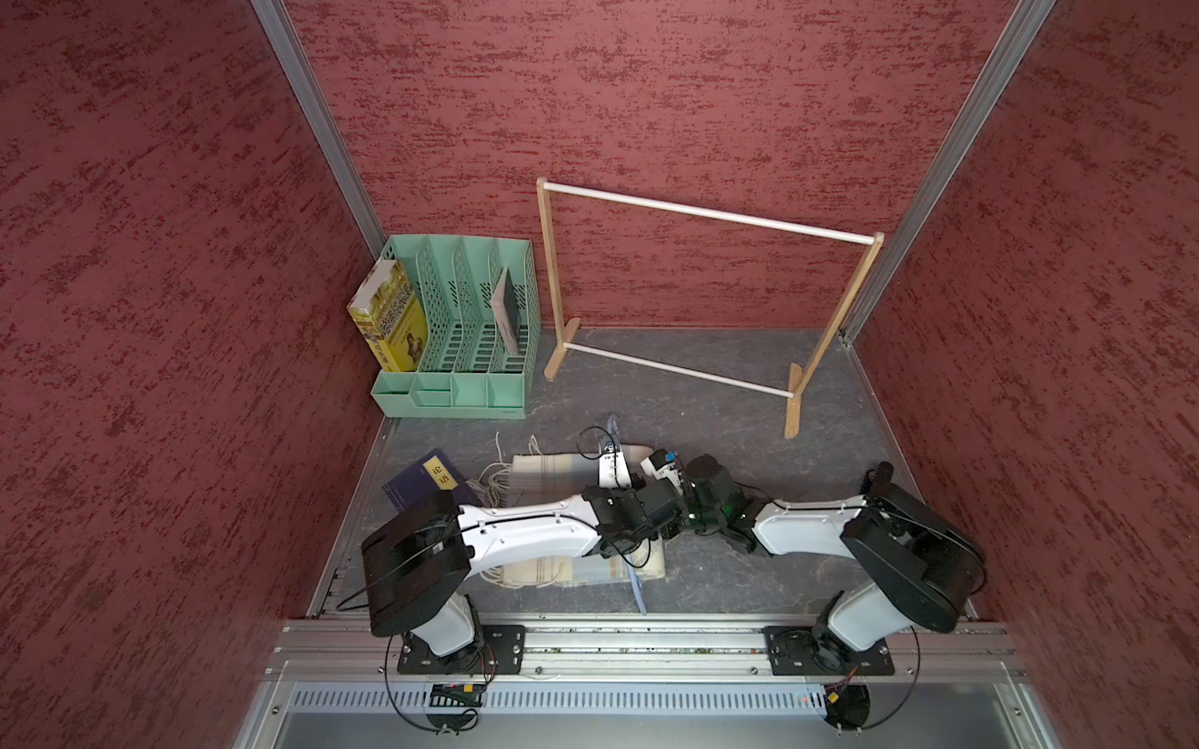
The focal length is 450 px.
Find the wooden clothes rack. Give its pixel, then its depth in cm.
(566, 328), 122.5 cm
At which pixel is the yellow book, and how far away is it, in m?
(386, 309), 0.957 m
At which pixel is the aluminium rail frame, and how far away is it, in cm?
(596, 682), 74.5 cm
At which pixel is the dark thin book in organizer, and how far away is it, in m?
(504, 304), 1.028 m
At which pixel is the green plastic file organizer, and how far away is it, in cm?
(464, 377), 102.1 cm
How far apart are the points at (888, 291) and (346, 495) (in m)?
1.33
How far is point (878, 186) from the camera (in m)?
0.96
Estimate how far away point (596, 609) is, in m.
0.80
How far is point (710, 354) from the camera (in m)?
1.19
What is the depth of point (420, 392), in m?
1.02
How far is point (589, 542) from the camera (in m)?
0.56
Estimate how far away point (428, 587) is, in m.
0.42
